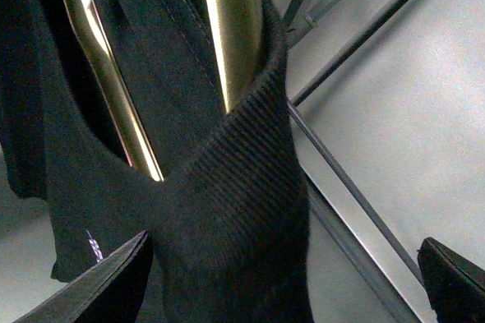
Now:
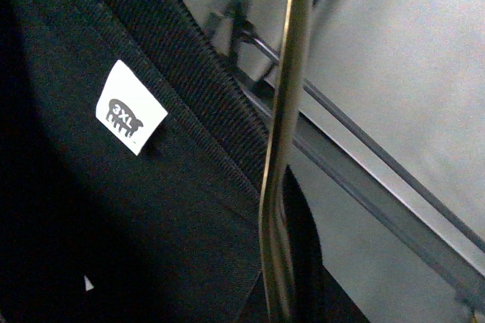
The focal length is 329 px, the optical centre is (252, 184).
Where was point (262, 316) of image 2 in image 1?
on the gripper
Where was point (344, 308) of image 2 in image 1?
on the gripper
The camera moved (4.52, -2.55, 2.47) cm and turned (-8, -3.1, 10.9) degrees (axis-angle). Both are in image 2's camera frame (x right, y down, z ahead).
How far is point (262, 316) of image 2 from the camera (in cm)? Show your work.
Match in image 1: it moves with the camera, so can't triangulate
Depth by eye ≈ 6.6 cm
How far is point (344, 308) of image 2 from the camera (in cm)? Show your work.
Match in image 1: it moves with the camera, so can't triangulate
Depth by eye ≈ 6.9 cm
